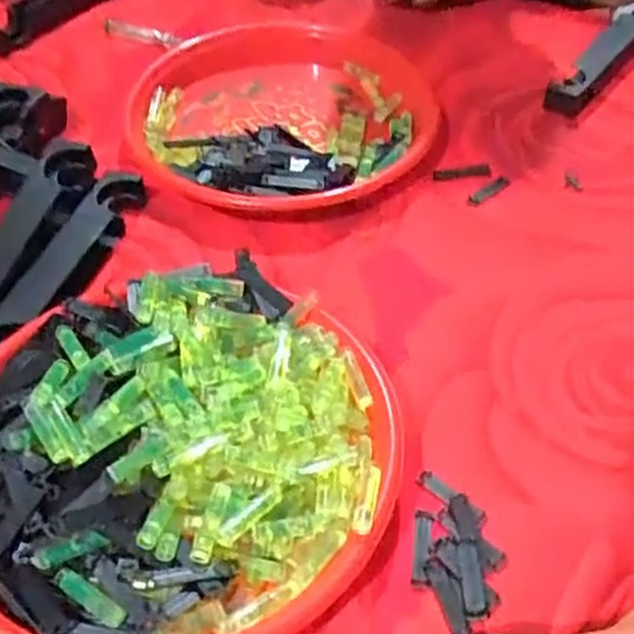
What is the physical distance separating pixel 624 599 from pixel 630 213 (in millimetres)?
308

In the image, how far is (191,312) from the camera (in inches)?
18.77

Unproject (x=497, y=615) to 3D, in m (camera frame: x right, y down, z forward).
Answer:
(0.093, 0.153, 0.386)

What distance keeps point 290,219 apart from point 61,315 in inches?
7.17

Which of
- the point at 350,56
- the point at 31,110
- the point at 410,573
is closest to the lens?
the point at 410,573

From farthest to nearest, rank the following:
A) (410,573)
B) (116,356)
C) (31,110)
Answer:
(31,110) > (116,356) > (410,573)

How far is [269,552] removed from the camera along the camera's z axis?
38.9cm

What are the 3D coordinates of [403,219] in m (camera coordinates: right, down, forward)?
(0.065, -0.072, 0.575)

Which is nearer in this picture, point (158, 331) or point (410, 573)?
point (410, 573)

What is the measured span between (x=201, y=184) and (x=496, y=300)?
237 millimetres

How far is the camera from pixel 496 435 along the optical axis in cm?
45.2

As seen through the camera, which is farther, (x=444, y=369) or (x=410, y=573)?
(x=444, y=369)

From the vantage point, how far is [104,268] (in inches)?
22.47

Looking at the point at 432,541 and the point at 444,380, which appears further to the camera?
the point at 444,380

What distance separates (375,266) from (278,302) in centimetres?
8.7

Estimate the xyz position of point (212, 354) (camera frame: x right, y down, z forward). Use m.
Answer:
(-0.062, 0.022, 0.456)

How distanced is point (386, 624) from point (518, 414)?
0.15 meters

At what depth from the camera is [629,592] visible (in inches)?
15.76

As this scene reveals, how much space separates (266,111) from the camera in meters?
0.67

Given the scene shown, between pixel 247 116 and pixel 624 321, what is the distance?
353mm

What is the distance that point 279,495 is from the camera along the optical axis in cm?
39.9

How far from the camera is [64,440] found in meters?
0.42

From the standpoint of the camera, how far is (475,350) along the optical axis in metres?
0.49
